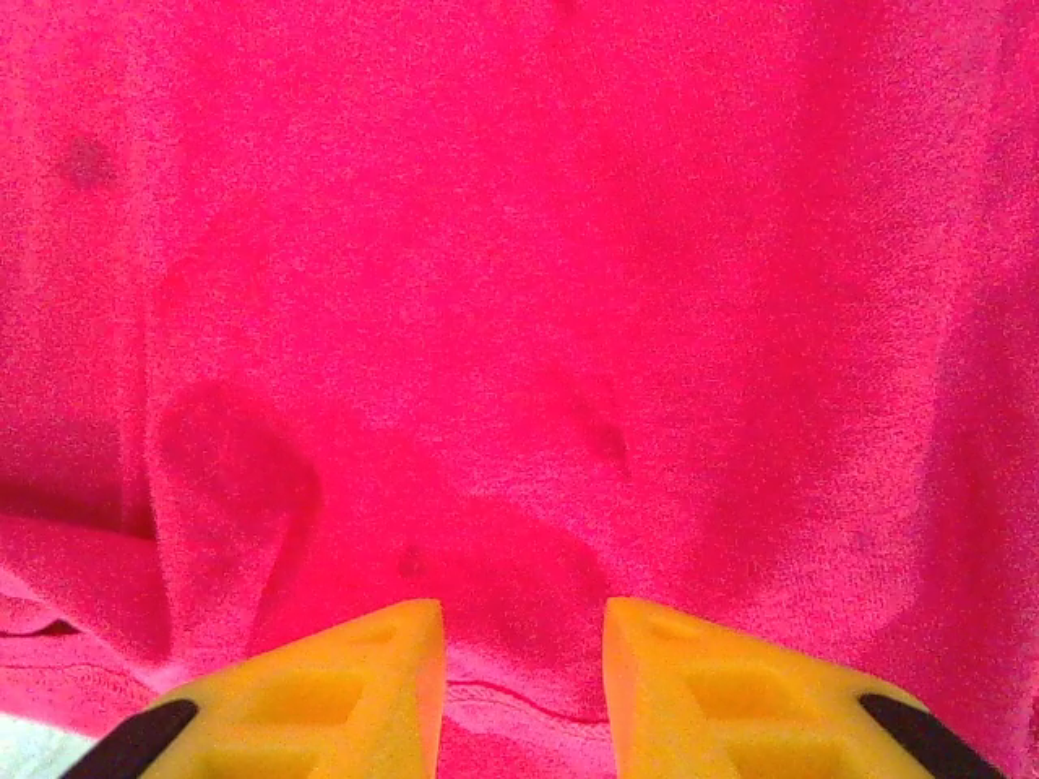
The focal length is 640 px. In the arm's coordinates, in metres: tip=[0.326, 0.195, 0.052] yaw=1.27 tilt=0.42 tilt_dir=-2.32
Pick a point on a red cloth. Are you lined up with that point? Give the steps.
Red cloth: pixel (517, 312)
Spot straight below the gripper: (586, 529)
Error right in the picture ≈ -0.015 m
Error up in the picture ≈ 0.040 m
Picture right, in the arm's axes = (cos(yaw), sin(yaw)) = (cos(1.27), sin(1.27)) = (0.296, 0.955)
Picture up, in the arm's axes = (-sin(yaw), cos(yaw)) = (-0.955, 0.296)
Move = error right × picture right + error up × picture up = -0.015 × (0.296, 0.955) + 0.040 × (-0.955, 0.296) = (-0.043, -0.002) m
New position = tip + move = (0.326, 0.195) + (-0.043, -0.002) = (0.283, 0.193) m
Distance to move = √((-0.043)² + (-0.002)²) = 0.043 m
Lined up (within 0.02 m)? 0.043 ≥ 0.02, so no
